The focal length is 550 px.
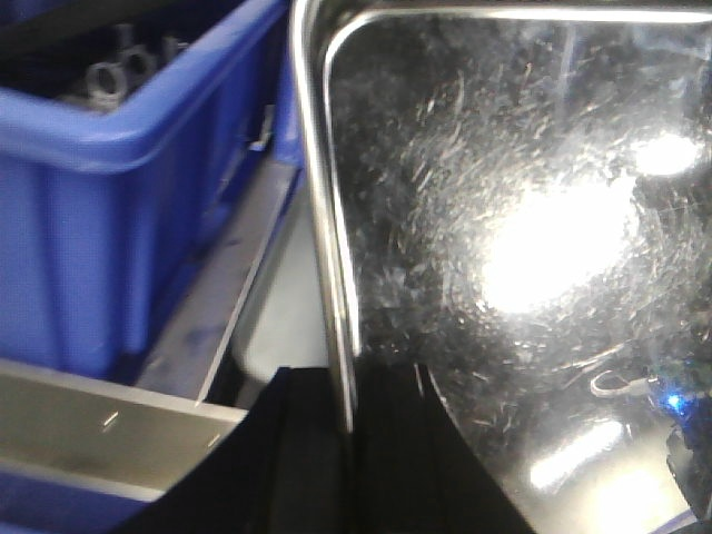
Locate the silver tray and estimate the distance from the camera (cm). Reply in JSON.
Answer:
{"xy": [501, 221], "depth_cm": 15.1}

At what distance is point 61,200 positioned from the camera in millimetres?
233

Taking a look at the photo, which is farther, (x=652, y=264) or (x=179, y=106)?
(x=179, y=106)

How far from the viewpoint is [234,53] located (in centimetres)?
30.0

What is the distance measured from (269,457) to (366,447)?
1.5cm

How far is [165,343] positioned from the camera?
0.342 meters

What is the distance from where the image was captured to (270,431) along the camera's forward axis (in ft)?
0.287

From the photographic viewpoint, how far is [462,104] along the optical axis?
0.495ft

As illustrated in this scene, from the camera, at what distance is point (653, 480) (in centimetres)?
16.1

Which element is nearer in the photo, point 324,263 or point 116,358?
point 324,263

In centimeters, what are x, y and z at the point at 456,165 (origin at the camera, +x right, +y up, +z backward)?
(3.1, 2.2, -15.0)

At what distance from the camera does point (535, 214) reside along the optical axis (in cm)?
15.3

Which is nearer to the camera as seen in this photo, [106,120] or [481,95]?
[481,95]

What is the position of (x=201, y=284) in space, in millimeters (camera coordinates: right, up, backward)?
(-97, -27, -384)

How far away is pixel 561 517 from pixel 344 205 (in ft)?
0.337

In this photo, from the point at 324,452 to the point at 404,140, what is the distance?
3.42 inches

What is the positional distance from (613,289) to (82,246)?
215mm

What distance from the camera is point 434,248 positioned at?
0.146 m
